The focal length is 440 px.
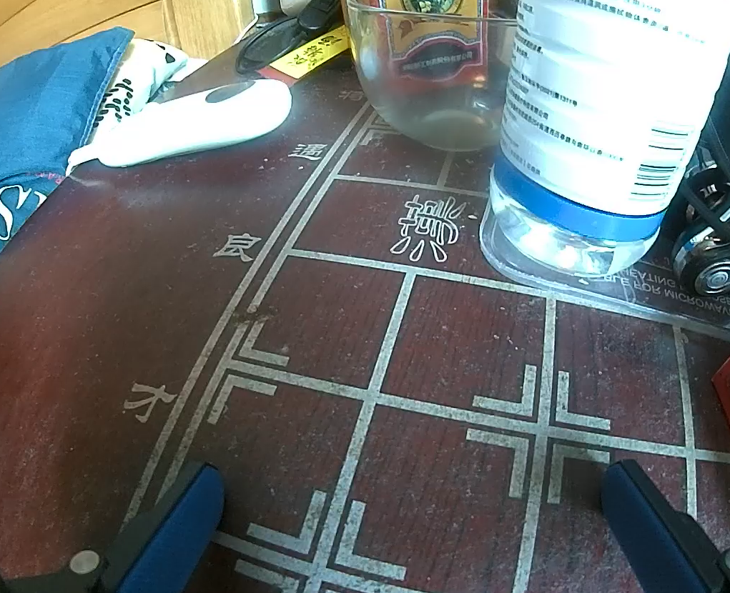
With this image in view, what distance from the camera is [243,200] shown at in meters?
0.196

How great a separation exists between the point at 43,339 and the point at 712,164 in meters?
0.275

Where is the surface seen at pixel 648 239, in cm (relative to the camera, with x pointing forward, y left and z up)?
(13.1, -9.8, 2.3)

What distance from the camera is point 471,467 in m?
0.109

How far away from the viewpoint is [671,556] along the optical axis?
58 millimetres

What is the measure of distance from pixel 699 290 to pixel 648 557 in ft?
0.372

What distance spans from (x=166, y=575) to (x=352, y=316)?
0.098 m

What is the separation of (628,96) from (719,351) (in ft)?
0.329

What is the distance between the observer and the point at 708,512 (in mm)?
88

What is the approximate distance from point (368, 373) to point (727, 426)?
123mm

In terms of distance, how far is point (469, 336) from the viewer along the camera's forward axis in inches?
5.40

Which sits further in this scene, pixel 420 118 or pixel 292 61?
pixel 292 61

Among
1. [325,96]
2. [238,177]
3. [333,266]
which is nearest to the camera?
[333,266]

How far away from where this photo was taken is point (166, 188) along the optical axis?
8.37 inches

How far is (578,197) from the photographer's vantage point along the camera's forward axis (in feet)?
0.398

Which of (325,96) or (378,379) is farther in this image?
(325,96)

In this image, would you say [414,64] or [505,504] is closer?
[505,504]

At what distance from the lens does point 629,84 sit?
0.089m

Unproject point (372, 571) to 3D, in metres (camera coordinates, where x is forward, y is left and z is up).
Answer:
(0.093, 0.000, -0.068)

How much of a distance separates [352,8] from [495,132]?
0.086m

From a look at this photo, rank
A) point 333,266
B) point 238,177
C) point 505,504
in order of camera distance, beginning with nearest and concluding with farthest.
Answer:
point 505,504
point 333,266
point 238,177

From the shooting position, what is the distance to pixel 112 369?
14.1 centimetres

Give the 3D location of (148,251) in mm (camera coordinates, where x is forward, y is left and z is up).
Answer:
(181, 98, 22)
